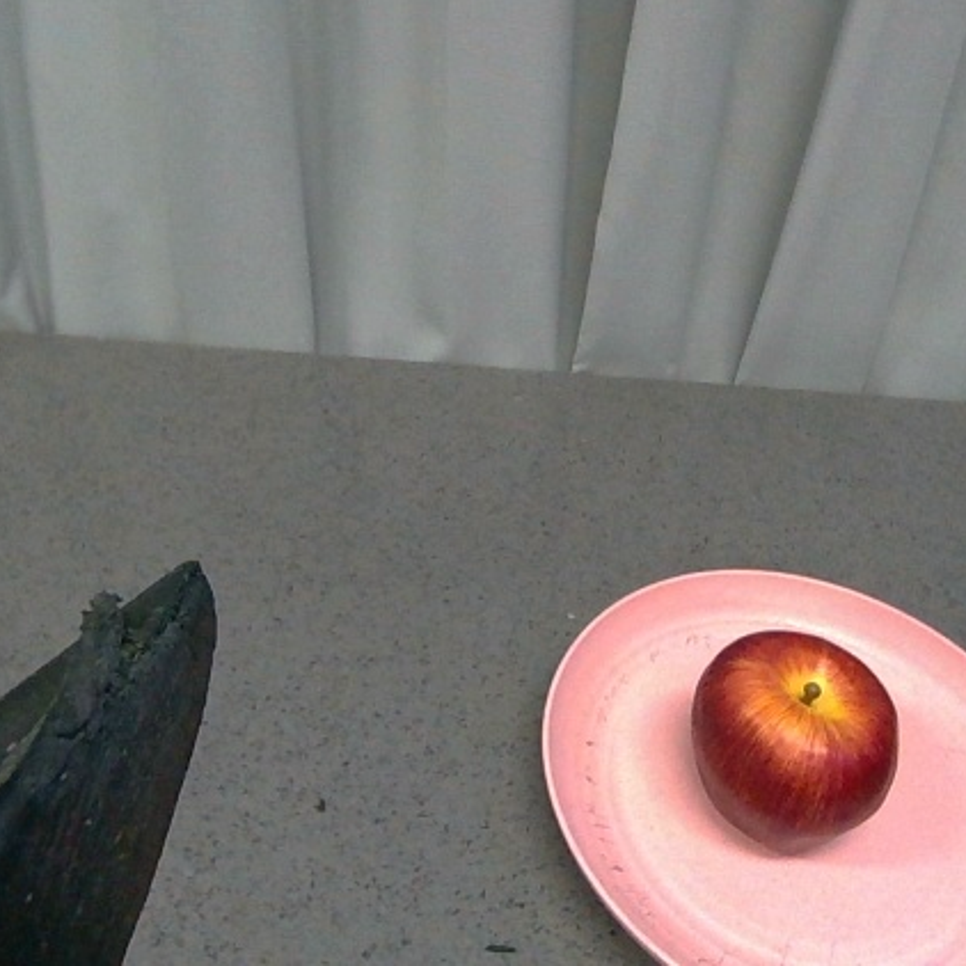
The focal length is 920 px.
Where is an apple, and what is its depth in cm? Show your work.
Pixel: (795, 726)
Opposite edges: (719, 810), (865, 665)
Apparent size = sqrt((865 - 719)^2 + (810 - 665)^2) = 206 px
True size ≈ 8.3 cm
Depth = focal length * true size / apparent size = 920 * 8.3 / 206 = 37.1 cm
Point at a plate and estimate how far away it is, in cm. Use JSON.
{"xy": [932, 884], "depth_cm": 36.8}
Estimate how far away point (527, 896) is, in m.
0.358
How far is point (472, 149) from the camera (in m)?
0.625
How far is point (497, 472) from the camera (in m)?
0.602
